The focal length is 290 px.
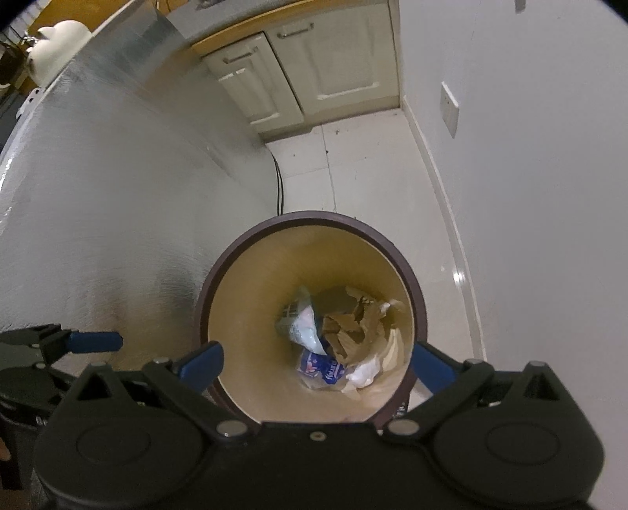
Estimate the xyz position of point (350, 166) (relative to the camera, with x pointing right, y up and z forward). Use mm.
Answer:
(97, 344, 907)

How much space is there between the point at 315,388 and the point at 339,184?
2.124ft

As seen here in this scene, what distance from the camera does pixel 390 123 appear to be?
3.004 ft

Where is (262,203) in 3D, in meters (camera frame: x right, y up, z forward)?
(-0.162, 0.192, 0.790)

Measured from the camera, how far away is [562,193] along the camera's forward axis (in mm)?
230

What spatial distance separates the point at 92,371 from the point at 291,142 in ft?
3.471

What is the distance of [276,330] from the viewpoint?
0.471 metres

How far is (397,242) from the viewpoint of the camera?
0.802 metres

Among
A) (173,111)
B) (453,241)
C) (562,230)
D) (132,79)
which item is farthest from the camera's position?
(453,241)

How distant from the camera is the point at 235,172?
0.674 meters

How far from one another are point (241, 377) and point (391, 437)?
0.324 meters

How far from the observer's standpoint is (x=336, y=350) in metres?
0.468

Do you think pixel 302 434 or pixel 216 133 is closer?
pixel 302 434

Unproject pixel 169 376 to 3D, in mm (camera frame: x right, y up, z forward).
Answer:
(-46, -32, 75)

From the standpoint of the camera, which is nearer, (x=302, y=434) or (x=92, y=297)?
(x=302, y=434)

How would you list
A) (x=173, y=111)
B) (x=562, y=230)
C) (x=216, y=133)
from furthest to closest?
(x=216, y=133), (x=173, y=111), (x=562, y=230)

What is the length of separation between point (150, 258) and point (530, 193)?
1.782ft

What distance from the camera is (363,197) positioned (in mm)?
865

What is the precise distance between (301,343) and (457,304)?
0.474m

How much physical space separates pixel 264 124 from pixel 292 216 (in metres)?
0.781

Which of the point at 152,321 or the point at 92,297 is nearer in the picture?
the point at 92,297

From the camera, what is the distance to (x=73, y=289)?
24.6 centimetres

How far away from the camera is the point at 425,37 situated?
1.487ft
